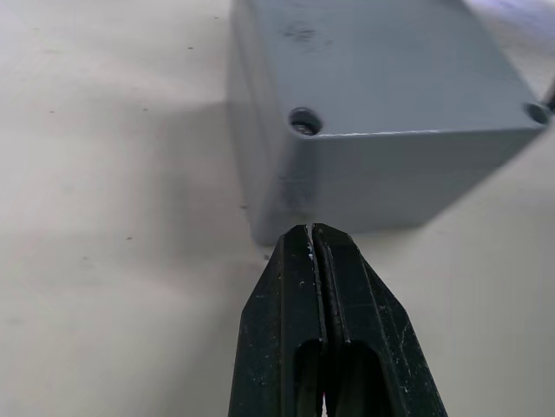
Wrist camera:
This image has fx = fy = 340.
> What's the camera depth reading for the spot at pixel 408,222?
Around 5.0 in.
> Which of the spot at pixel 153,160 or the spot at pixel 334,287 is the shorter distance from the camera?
It looks like the spot at pixel 334,287 is nearer.
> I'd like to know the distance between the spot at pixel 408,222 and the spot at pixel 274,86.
Just about 3.1 in.
